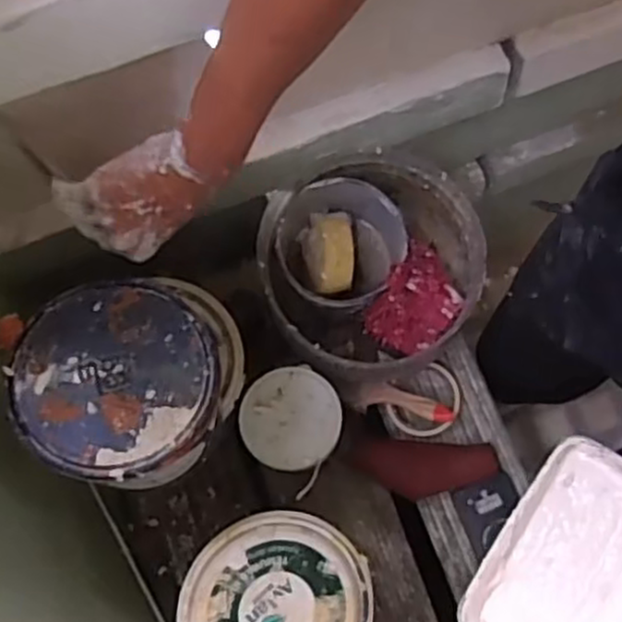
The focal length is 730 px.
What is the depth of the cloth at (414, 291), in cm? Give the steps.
Edges: (439, 255), (379, 349)
Real span ≈ 12.9 cm
Span in pixels = √((439 - 379)² + (349 - 255)²) = 112 px
Distance = focal length · real span / span in pixels = 730 · 12.9 / 112 = 84.1 cm
